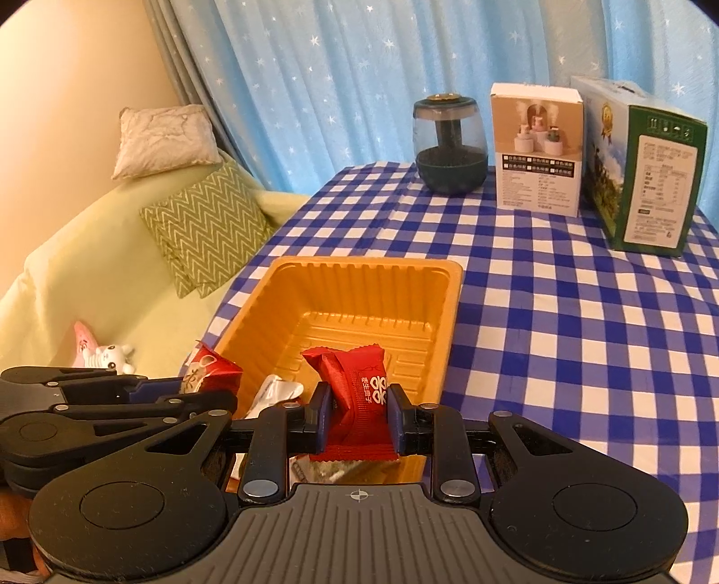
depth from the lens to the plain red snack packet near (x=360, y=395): 14 centimeters
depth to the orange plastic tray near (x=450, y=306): 28 centimeters
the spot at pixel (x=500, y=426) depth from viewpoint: 8 centimeters
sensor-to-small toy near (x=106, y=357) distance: 88 centimeters
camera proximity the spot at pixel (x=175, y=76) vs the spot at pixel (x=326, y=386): the spot at pixel (x=326, y=386)
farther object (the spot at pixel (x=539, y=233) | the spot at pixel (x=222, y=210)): the spot at pixel (x=222, y=210)
